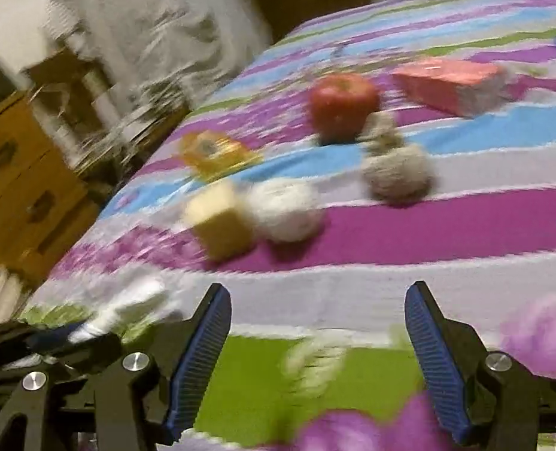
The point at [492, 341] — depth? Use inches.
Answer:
Its depth is about 5 in.
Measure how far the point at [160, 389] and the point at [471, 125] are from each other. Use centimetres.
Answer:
Approximately 29 cm.
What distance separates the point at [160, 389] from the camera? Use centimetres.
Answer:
Roughly 7 cm.
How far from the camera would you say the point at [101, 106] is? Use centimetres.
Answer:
Approximately 140 cm.
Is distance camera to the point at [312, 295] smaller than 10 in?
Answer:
Yes
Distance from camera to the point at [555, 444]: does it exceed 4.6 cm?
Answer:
Yes
